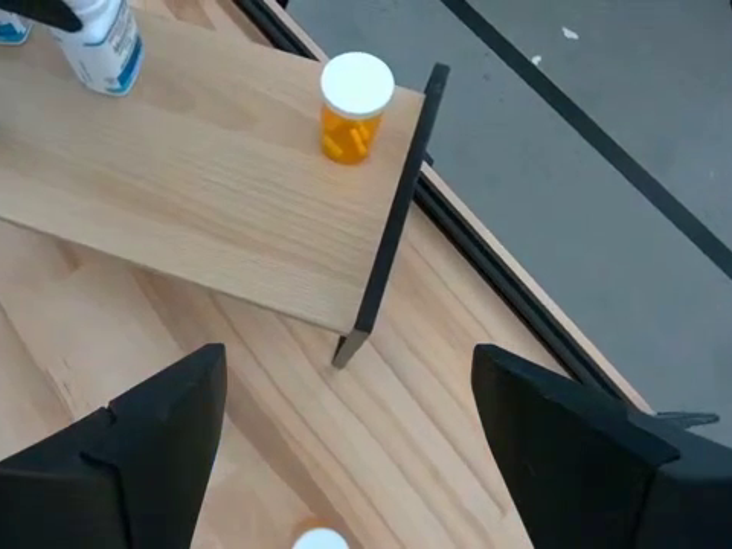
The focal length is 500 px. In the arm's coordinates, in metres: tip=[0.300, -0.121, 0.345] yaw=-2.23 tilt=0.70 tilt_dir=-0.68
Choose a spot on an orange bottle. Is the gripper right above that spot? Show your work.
Orange bottle: pixel (354, 104)
Where the gripper would land: (314, 431)
Gap right in the image ≈ 0.019 m
Gap up in the image ≈ 0.177 m
Image right, in the arm's axes = (cos(yaw), sin(yaw)) = (cos(-2.23), sin(-2.23)) = (-0.612, -0.790)
Image up, in the arm's axes = (-sin(yaw), cos(yaw)) = (0.790, -0.612)
Move = gap right · image right + gap up · image up = 0.019 · (-0.612, -0.790) + 0.177 · (0.790, -0.612) = (0.128, -0.123) m
Target = tip + move = (0.300, -0.121) + (0.128, -0.123) = (0.428, -0.244) m
Length of the move = √(0.128² + (-0.123)²) = 0.178 m
Lined up (within 0.02 m)? 0.178 ≥ 0.02, so no
